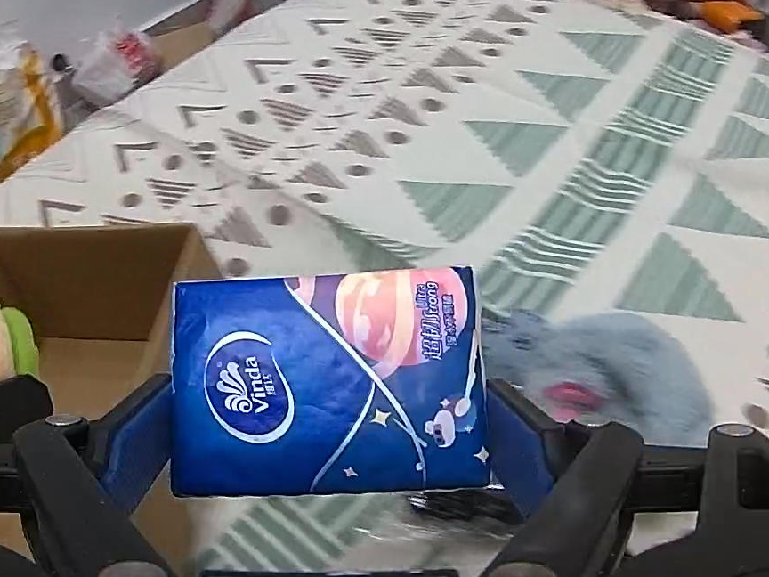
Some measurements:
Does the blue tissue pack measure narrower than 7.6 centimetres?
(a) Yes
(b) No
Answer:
(a)
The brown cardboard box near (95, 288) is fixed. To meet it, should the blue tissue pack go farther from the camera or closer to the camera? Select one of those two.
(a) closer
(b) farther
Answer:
(b)
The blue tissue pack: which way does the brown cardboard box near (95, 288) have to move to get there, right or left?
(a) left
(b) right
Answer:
(b)
